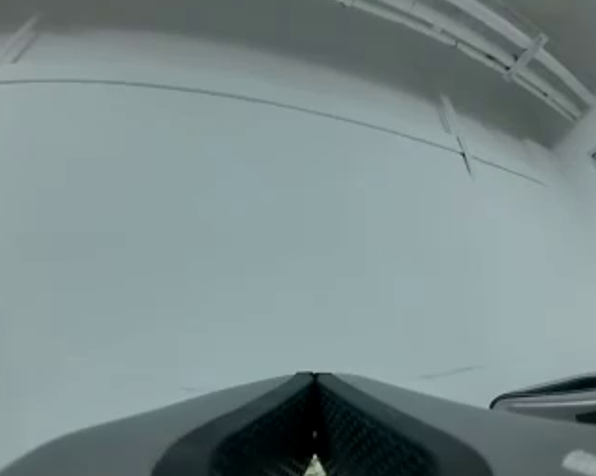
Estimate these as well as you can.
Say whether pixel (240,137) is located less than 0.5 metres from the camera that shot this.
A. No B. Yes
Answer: A.
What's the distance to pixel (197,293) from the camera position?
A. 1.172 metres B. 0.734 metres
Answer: B.
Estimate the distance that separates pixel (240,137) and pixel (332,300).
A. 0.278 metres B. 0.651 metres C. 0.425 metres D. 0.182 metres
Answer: B.
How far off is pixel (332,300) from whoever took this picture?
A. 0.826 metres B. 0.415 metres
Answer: A.
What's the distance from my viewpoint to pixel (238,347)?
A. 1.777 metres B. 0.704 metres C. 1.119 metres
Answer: B.
